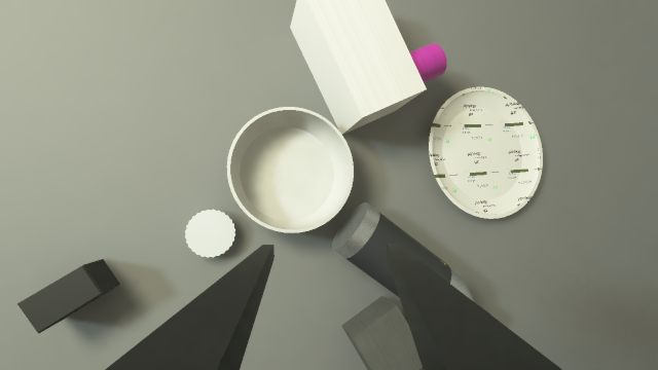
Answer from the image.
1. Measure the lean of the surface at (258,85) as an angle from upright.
around 90°
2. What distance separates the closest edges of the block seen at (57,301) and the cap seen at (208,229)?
around 69 mm
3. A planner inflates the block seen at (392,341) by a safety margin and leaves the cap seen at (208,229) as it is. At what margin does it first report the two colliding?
around 146 mm
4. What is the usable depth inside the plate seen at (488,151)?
around 9 mm
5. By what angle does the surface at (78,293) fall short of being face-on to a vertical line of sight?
around 0°
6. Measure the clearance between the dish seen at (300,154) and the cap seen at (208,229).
around 17 mm
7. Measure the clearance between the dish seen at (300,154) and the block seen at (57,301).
around 128 mm
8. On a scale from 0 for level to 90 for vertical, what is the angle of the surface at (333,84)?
around 90°
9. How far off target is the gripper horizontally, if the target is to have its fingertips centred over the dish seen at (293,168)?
around 60 mm
